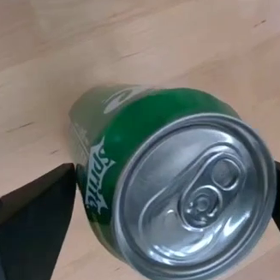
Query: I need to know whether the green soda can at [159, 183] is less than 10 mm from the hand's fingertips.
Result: No.
